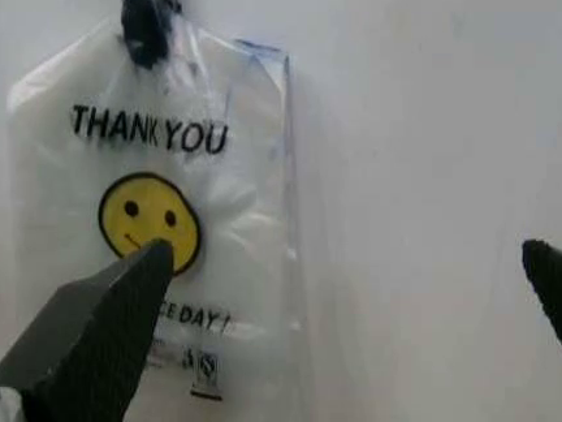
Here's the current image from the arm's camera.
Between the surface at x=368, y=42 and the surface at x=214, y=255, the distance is 240 mm.
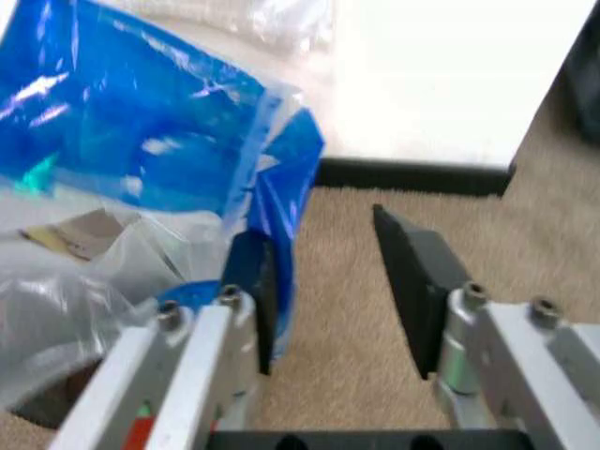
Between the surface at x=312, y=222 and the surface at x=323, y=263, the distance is 67 mm.
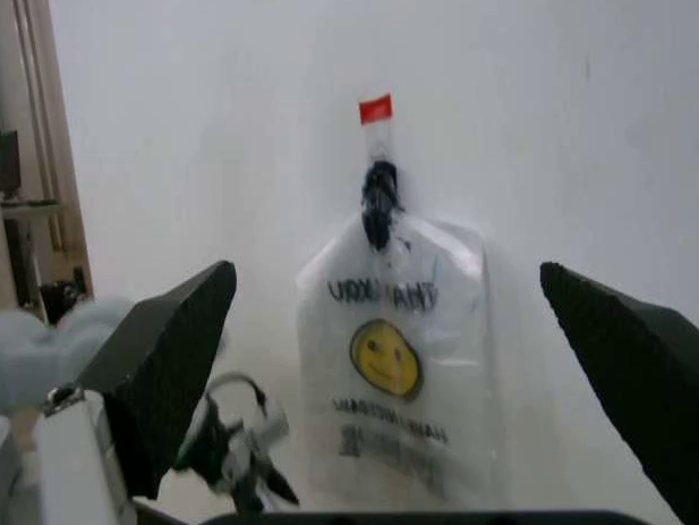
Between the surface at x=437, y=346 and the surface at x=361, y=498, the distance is 273 mm.
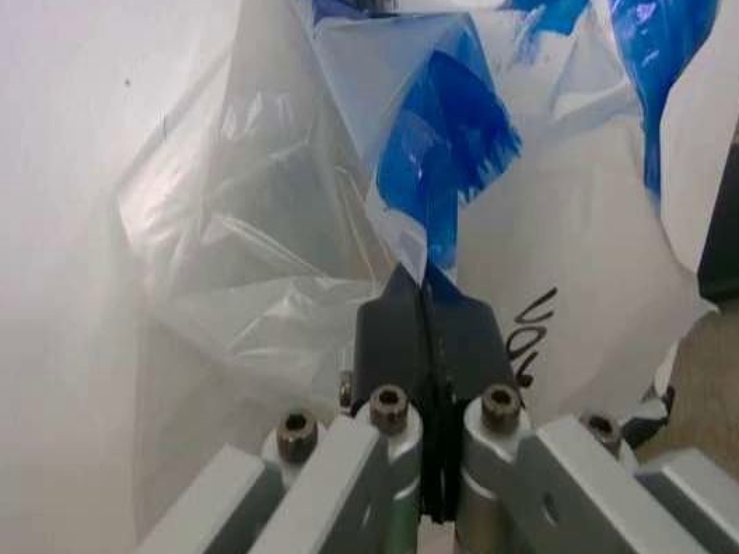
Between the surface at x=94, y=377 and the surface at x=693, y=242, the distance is 695 mm.
